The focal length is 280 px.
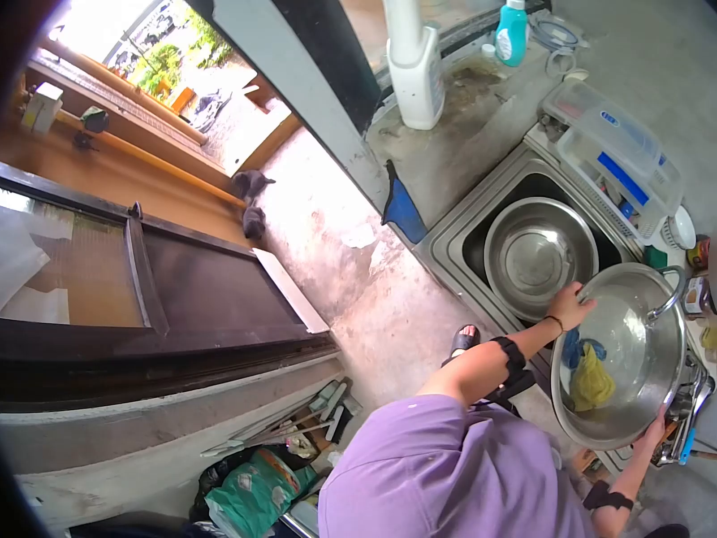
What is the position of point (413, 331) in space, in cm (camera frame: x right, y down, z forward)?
(28.3, 32.5, 139.5)

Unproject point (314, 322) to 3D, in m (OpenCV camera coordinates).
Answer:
(-0.231, 0.272, 1.394)

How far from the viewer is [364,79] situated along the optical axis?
0.300 meters

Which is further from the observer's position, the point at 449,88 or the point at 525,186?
the point at 525,186

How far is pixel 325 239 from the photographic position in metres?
1.684

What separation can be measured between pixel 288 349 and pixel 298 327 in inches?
10.54

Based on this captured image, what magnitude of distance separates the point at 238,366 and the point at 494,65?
1.007 metres

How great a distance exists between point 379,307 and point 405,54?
1305 mm

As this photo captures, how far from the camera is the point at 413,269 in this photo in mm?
1446

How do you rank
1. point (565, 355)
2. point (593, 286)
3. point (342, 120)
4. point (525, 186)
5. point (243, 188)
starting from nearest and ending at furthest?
point (342, 120) < point (593, 286) < point (565, 355) < point (525, 186) < point (243, 188)

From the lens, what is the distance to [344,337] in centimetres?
150.3

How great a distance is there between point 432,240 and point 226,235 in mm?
1281

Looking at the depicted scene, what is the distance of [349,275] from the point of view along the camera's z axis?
5.189 feet

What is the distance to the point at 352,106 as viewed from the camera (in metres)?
0.324

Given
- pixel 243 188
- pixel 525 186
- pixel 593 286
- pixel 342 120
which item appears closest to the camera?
pixel 342 120

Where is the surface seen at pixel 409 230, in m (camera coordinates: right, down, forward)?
(0.118, -0.091, 0.639)

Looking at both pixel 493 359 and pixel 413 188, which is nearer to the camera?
pixel 493 359

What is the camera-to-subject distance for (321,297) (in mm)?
1616

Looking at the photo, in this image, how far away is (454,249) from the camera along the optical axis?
25.78 inches

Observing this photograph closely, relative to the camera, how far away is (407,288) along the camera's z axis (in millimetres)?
1417

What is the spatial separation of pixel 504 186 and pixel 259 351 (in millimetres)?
932

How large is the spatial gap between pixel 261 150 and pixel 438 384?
2137 millimetres

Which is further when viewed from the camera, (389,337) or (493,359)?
(389,337)
